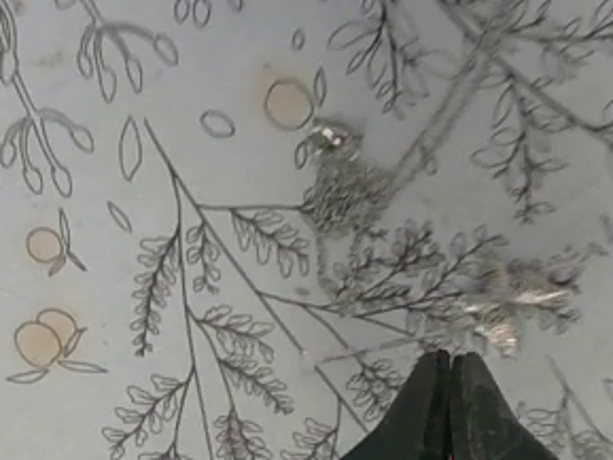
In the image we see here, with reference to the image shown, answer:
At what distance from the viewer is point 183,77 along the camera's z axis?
0.159 m

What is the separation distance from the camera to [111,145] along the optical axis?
16.4 centimetres

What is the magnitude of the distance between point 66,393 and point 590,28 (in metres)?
0.125

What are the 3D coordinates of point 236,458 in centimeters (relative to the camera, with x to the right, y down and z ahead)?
(-1.4, 4.7, 17.5)

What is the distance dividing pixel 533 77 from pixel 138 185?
0.077 meters

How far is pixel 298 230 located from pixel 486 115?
0.042m

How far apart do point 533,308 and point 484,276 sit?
0.039 ft

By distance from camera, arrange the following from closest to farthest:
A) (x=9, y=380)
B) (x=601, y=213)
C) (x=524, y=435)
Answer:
(x=524, y=435), (x=601, y=213), (x=9, y=380)

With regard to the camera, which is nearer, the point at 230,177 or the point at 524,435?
the point at 524,435

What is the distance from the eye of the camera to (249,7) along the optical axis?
15.5cm

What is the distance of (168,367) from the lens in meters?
0.173

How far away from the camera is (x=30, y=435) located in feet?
0.590

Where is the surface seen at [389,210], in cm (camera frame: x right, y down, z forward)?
(1.6, -0.4, 15.9)

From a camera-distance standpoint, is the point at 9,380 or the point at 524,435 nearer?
the point at 524,435

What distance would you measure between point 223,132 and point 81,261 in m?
0.038

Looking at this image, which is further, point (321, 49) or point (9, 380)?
point (9, 380)

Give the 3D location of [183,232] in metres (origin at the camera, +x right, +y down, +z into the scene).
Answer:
(-0.023, 0.001, 0.166)

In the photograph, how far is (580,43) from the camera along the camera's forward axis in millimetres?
148

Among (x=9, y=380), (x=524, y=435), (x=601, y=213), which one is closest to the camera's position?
(x=524, y=435)

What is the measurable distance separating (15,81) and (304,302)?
0.217ft

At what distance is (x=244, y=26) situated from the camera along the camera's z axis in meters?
0.156

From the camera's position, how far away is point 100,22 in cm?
15.9

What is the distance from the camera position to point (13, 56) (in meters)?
0.163
